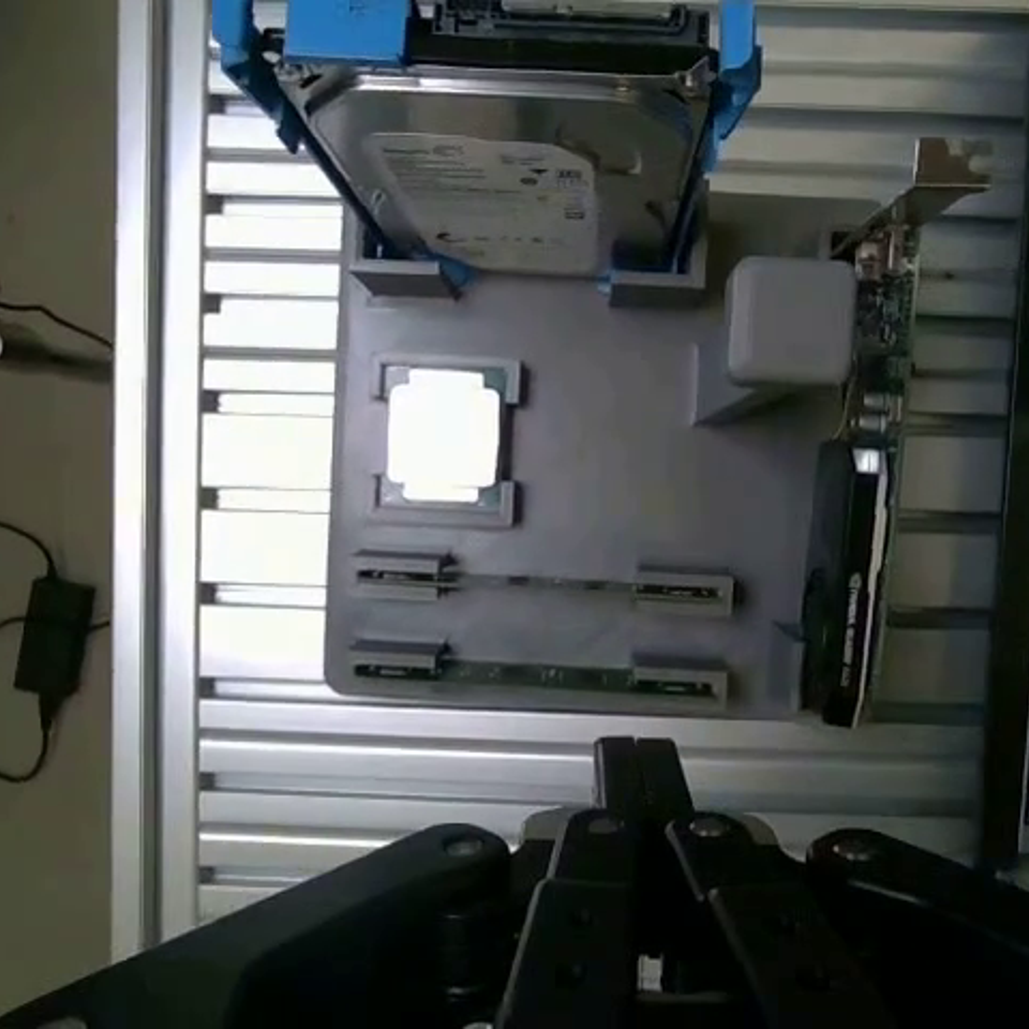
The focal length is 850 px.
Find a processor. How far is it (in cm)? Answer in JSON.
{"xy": [444, 434], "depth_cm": 32.1}
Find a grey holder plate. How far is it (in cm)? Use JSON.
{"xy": [573, 461], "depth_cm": 33.3}
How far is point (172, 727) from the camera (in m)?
0.352
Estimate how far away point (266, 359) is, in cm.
34.5
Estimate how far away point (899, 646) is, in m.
0.343
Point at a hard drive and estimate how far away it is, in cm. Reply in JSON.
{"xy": [509, 185], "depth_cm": 23.8}
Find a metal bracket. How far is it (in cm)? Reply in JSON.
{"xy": [946, 179], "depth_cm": 21.0}
